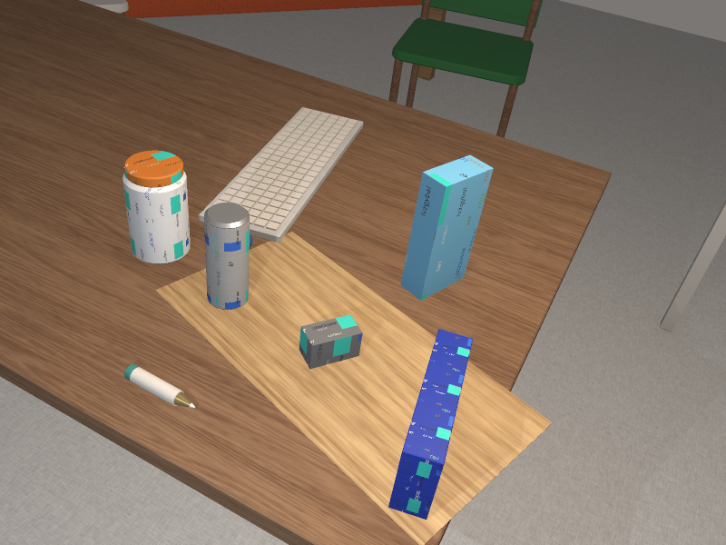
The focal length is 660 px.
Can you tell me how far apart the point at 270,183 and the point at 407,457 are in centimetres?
59.7

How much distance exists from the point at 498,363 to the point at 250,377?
30.8cm

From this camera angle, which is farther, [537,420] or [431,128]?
[431,128]

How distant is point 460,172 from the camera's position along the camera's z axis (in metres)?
0.821

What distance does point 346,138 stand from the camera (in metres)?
1.226

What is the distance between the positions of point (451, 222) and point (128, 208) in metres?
0.419

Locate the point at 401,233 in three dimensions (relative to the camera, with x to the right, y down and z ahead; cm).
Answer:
(6.0, -6.0, 102.5)

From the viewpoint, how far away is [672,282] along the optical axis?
207.7cm

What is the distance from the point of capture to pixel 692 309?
1977 mm

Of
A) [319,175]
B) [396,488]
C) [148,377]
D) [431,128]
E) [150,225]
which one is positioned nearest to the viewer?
[396,488]

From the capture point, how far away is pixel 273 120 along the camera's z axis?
128.4 centimetres

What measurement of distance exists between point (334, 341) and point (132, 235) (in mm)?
325

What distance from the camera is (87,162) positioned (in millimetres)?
1083

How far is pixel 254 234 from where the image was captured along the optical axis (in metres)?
0.969

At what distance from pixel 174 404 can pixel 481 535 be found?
835 mm

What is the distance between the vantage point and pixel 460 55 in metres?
2.143

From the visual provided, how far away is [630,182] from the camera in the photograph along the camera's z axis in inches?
101.74

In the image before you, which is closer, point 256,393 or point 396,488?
point 396,488

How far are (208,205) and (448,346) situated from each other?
1.561ft

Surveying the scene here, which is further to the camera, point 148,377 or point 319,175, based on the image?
point 319,175

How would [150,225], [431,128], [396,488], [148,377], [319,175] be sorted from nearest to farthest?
[396,488] → [148,377] → [150,225] → [319,175] → [431,128]

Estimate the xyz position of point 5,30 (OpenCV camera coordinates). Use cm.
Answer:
(-80.7, -54.7, 148.2)

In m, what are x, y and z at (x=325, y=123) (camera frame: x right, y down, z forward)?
(-0.072, -0.285, 1.257)
